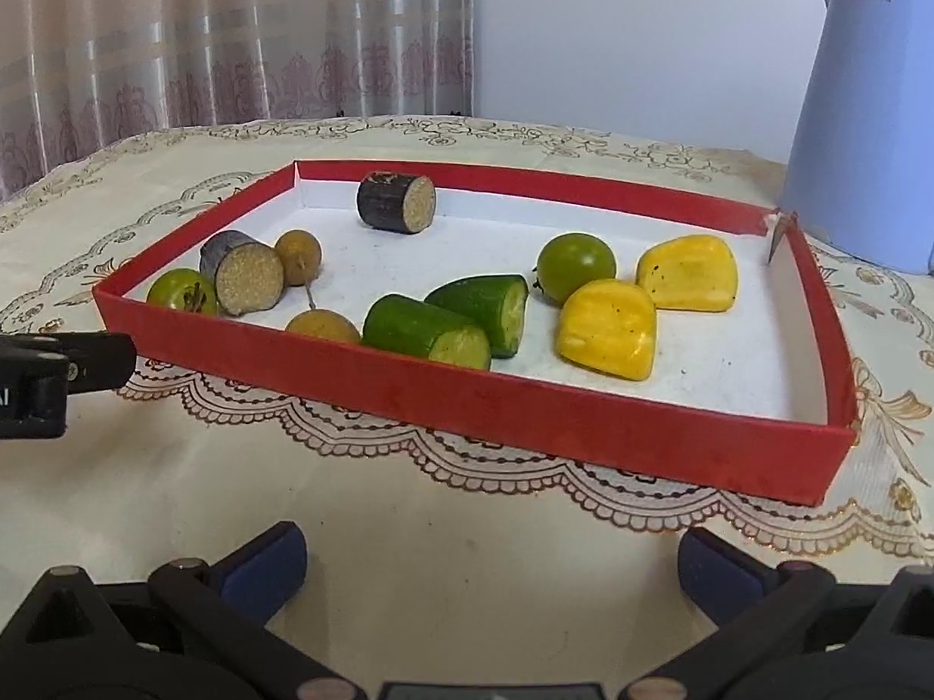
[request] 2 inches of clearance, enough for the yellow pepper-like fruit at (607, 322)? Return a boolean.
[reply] True
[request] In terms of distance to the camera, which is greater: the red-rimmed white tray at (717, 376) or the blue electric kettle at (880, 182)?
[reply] The blue electric kettle
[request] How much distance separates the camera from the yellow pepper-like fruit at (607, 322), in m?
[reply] 0.212 meters
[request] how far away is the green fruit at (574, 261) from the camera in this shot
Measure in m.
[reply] 0.236 meters
